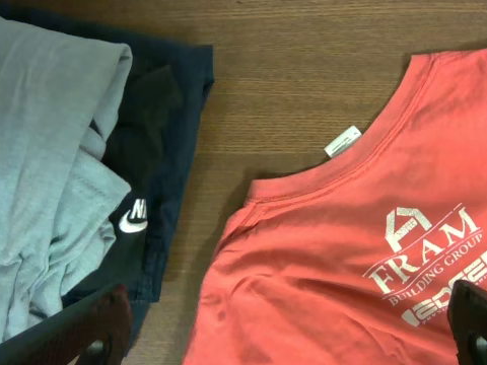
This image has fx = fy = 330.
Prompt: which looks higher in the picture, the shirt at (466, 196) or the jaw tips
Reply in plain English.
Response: In the picture, the shirt at (466, 196) appears higher than the jaw tips.

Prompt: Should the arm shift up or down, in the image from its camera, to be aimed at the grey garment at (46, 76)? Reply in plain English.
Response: The answer is up.

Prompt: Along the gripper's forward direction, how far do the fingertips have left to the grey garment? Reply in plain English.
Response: 13.3 centimeters ahead.

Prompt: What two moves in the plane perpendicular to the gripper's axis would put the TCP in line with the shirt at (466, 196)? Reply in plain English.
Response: Move the gripper 15.0 centimeters to the right and 6.1 centimeters down.

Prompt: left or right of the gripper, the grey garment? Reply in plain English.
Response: Left, judging by the image.

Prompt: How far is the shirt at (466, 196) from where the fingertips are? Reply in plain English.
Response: Roughly 23.9 centimeters.

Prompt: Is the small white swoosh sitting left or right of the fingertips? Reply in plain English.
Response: From what I can see, left.

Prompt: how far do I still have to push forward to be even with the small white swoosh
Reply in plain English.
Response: About 12.6 centimeters along the axis.

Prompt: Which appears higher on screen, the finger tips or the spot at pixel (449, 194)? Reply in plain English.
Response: In the picture, the spot at pixel (449, 194) appears higher than the finger tips.

